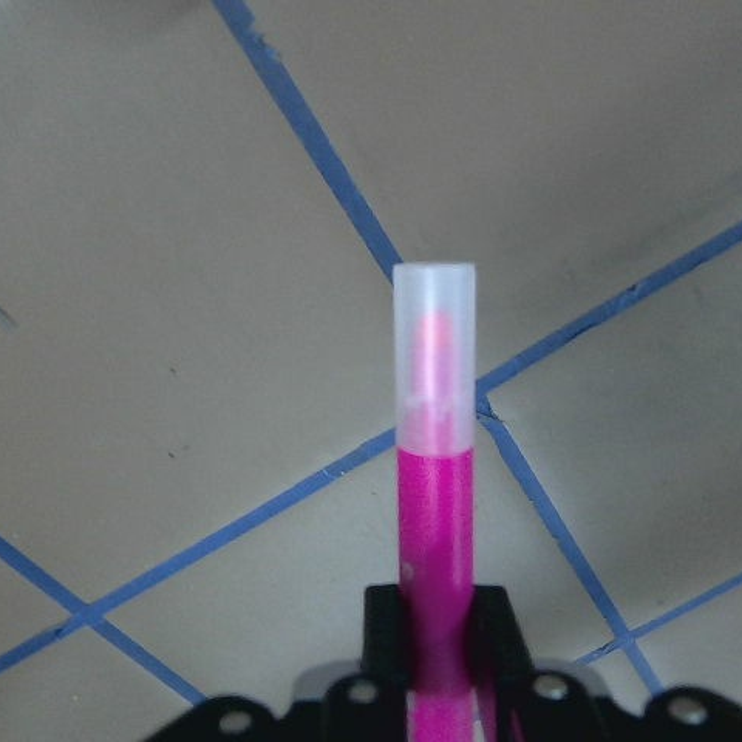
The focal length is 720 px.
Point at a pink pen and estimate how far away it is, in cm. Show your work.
Location: (432, 292)
Opposite edges: (399, 502), (472, 502)
Size in pixels = 472 − 399 = 73 px
Actual size ≈ 1.5 cm
Distance from the camera = focal length × actual size ÷ size in pixels = 720 × 1.5 ÷ 73 = 14.8 cm
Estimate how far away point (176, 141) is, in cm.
27.8
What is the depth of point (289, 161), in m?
0.289
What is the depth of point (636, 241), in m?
0.333
